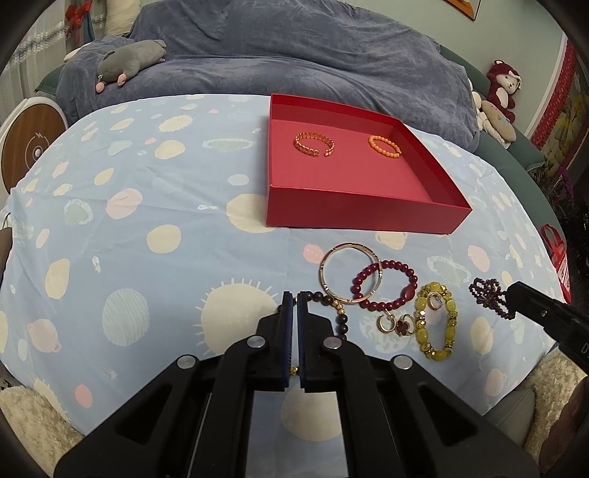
- the surface at [252, 204] camera distance: 22 cm
- the shallow red box at pixel [361, 211] camera depth: 20 cm
- more remote of the surface at [256, 325] and the pale blue cloth at pixel [129, 228]: the pale blue cloth at pixel [129, 228]
- depth of the surface at [158, 355]: 13 cm
- the surface at [251, 122] camera distance: 33 cm
